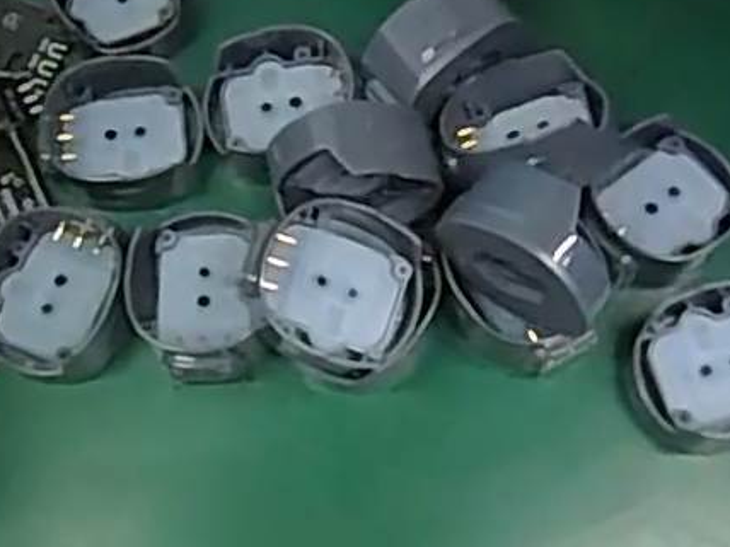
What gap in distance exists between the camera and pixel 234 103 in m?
0.201

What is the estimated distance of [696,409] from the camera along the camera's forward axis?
180 millimetres

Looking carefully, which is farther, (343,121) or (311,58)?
(311,58)

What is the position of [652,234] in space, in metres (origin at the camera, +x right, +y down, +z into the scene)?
(0.049, -0.007, 0.190)

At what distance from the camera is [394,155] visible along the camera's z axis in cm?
17.7

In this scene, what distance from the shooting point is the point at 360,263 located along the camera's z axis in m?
0.178

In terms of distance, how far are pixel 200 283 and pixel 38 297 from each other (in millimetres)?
28

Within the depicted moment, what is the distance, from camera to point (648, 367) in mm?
183

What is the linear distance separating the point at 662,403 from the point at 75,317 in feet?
0.323

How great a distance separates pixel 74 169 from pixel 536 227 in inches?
3.31

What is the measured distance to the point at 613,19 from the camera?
23.4cm

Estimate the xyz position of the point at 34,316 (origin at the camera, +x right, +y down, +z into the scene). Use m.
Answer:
(-0.056, 0.007, 0.187)

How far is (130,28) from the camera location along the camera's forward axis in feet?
0.679

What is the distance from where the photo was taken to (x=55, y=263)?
18.9 centimetres

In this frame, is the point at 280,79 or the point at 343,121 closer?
the point at 343,121

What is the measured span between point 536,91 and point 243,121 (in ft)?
0.173

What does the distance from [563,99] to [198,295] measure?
72 mm

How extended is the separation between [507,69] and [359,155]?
0.125 feet

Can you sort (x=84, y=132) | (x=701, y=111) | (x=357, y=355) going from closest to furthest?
(x=357, y=355) < (x=84, y=132) < (x=701, y=111)

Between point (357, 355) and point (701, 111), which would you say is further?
point (701, 111)

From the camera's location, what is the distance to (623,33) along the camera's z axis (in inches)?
9.23

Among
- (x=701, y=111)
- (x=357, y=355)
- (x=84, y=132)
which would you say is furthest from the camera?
(x=701, y=111)

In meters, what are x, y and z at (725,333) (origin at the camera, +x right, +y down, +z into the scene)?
(0.060, 0.010, 0.184)
